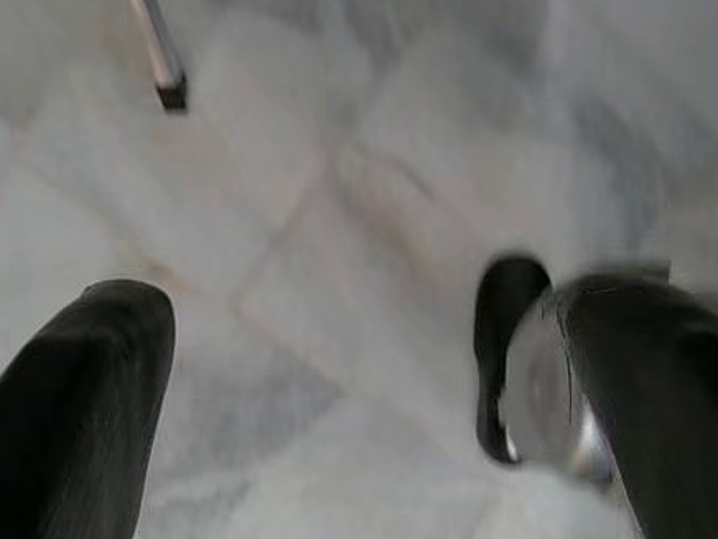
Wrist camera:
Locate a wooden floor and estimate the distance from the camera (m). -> I'd need a view that shows the wooden floor, and this one doesn't.
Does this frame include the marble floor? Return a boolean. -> True
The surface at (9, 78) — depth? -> 0.630 m
